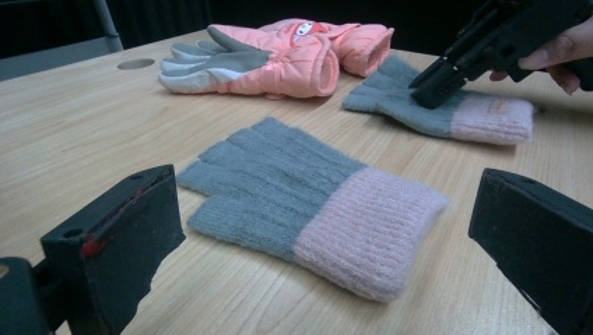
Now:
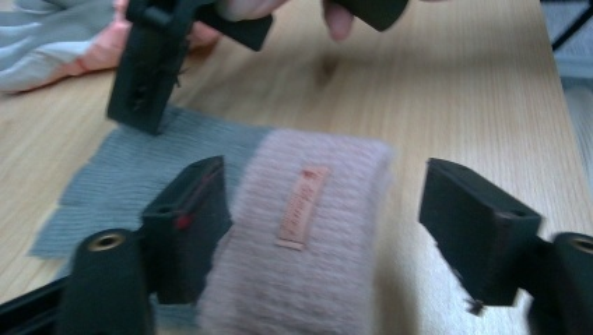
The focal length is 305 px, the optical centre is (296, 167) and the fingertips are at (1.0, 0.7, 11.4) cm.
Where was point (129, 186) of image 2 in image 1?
[251, 164]
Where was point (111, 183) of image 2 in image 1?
[238, 158]
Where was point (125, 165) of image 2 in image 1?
[250, 151]
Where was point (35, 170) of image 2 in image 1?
[177, 138]
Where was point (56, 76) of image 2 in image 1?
[208, 89]
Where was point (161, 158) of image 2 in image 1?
[277, 154]
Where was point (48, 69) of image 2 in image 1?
[206, 83]
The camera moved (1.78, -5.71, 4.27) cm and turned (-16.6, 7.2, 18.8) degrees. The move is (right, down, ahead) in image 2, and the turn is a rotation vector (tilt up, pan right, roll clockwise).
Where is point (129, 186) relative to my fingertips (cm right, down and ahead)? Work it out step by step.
In image 1: (251, 164)
Lens distortion: small
With the camera's turn undone = (251, 164) rotated by (16.6, -7.2, -18.8) degrees = (195, 96)
Parallax in y = 96 - 186 = -90 px
Pixels from centre = 96 - 167 = -71 px
Depth = (focal length * move down - pixels from centre * move ahead) / parallax = (305 * (-5.71) - (-71) * 4.27) / (-90) = (-1741.55 - (-303.17)) / (-90) = -1438.38 / (-90) = 16.0 cm
Right of the camera = (x - centre x) * depth / focal length = (129 - 296) * 16.0 / 305 = -8.8 cm
Down from the camera = (y - centre y) * depth / focal length = (186 - 167) * 16.0 / 305 = 1.0 cm
From the fingertips = (right, down, depth) - fingertips = (-8.8, 1.0, 16.0) - (1.0, 0.7, 11.4) = (-9.8, 0.3, 4.6) cm
If I closed now, would that point be between the fingertips? no
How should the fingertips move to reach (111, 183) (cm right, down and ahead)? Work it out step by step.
In image 1: (238, 158)
Lens distortion: small
With the camera's turn undone = (238, 158) rotated by (16.6, -7.2, -18.8) degrees = (179, 94)
Parallax in y = 94 - 183 = -89 px
Pixels from centre = 94 - 167 = -73 px
Depth = (focal length * move down - pixels from centre * move ahead) / parallax = (305 * (-5.71) - (-73) * 4.27) / (-89) = (-1741.55 - (-311.71)) / (-89) = -1429.84 / (-89) = 16.1 cm
Right of the camera = (x - centre x) * depth / focal length = (111 - 296) * 16.1 / 305 = -9.8 cm
Down from the camera = (y - centre y) * depth / focal length = (183 - 167) * 16.1 / 305 = 0.8 cm
From the fingertips = (right, down, depth) - fingertips = (-9.8, 0.8, 16.1) - (1.0, 0.7, 11.4) = (-10.8, 0.1, 4.7) cm
If I closed now, would that point be between the fingertips? no
